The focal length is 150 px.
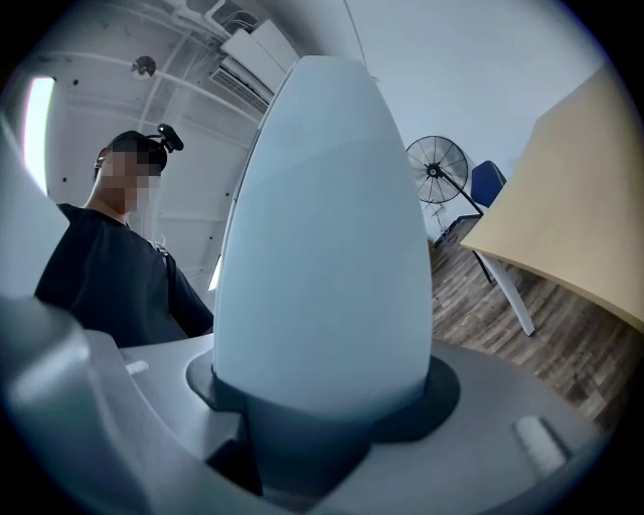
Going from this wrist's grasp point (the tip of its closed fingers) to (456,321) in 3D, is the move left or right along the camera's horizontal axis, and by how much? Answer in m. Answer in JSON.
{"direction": "right", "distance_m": 1.414}

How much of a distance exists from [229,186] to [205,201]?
0.62 m

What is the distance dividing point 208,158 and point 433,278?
4.46 m

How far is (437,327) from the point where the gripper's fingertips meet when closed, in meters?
1.95

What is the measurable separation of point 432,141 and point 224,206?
414.0 centimetres

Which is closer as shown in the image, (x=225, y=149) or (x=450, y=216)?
(x=225, y=149)

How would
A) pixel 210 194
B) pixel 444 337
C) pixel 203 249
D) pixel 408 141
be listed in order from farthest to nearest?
1. pixel 203 249
2. pixel 210 194
3. pixel 408 141
4. pixel 444 337

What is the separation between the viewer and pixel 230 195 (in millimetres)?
3119

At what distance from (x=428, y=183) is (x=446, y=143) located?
0.62 m

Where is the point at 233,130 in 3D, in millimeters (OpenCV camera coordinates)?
(-1548, -2205, 2045)

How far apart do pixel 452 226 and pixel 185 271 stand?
665.2 cm

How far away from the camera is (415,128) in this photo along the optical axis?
1519 mm

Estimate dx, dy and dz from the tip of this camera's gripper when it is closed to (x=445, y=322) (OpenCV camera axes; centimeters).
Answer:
(136.7, 70.0, 119.4)

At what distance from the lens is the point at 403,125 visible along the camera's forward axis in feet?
5.46

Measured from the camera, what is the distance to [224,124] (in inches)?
72.62

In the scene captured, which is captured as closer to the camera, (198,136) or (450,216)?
(198,136)

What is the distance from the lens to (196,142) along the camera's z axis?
1751 mm

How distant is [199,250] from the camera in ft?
10.92

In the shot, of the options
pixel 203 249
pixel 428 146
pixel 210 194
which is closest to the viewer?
pixel 428 146

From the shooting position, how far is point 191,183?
217.1 centimetres

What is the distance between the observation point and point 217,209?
309.5cm

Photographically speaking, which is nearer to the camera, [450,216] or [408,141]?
[408,141]

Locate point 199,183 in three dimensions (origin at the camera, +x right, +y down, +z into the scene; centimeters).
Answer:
(-232.9, -135.0, 231.6)

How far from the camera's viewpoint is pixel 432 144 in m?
1.48

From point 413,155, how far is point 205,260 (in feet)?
17.02

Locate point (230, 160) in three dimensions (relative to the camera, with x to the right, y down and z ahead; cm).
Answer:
(-179.8, -186.9, 250.5)

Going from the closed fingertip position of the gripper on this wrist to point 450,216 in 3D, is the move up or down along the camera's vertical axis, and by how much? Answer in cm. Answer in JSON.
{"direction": "up", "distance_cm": 87.3}
